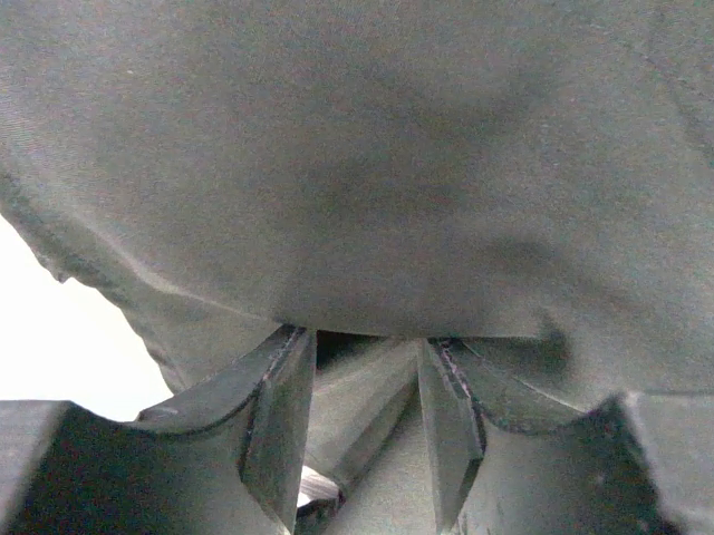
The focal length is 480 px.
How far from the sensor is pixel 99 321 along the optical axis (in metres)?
0.159

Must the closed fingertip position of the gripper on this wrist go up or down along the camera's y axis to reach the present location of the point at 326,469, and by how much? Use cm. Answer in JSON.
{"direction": "down", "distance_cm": 5.5}

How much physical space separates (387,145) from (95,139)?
2.81 inches

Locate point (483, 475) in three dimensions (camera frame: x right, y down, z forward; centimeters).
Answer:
(1.7, 2.7, 6.2)

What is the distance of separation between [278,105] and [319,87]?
1.0 centimetres

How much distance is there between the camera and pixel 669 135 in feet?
0.325

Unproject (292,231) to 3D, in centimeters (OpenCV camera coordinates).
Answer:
(-1.6, -0.9, 12.3)

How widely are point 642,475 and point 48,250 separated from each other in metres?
0.151

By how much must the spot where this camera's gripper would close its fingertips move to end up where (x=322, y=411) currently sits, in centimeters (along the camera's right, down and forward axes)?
(-1.3, 2.9, 1.1)

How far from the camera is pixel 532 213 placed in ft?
0.367

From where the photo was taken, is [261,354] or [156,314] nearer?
[261,354]

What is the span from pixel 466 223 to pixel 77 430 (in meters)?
0.096

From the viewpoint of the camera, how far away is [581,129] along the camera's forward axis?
0.102 metres

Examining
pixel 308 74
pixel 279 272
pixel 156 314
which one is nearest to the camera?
pixel 308 74

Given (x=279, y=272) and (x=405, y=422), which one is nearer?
(x=279, y=272)

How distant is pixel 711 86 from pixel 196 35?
0.107 meters

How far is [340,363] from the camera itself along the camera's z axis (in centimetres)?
14.3

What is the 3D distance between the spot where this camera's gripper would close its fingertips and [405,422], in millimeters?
35

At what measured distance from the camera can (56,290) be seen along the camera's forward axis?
0.155 meters

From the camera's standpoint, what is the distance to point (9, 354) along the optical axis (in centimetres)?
17.0

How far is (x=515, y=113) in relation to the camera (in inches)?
4.07

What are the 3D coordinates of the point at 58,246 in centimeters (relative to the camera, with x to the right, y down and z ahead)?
(-8.4, -0.6, 13.7)

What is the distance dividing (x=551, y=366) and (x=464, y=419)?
0.064m

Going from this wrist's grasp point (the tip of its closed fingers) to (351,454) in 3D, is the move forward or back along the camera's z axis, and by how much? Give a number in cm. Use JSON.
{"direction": "forward", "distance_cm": 2.1}

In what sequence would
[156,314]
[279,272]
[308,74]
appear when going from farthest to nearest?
1. [156,314]
2. [279,272]
3. [308,74]

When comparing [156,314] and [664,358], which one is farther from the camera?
[156,314]

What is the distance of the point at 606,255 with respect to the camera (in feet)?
0.364
